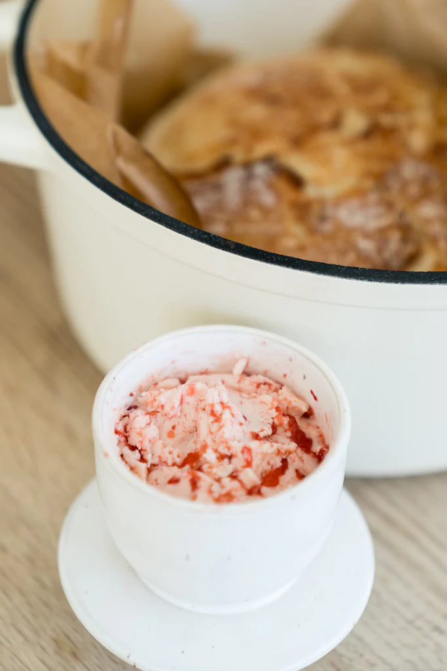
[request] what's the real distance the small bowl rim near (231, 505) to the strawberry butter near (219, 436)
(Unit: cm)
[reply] 3.2 cm.
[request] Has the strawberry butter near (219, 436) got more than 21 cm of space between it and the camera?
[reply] Yes.
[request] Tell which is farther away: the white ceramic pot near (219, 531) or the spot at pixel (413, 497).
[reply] The spot at pixel (413, 497).
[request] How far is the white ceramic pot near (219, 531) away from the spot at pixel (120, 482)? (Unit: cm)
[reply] 3.4 cm.
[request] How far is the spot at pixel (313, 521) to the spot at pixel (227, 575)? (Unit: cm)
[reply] 3.2 cm.
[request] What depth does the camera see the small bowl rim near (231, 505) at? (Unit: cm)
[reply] 33.4 cm.
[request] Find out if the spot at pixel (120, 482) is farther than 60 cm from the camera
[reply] No.
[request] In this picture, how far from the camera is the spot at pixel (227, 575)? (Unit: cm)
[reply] 35.0 cm.
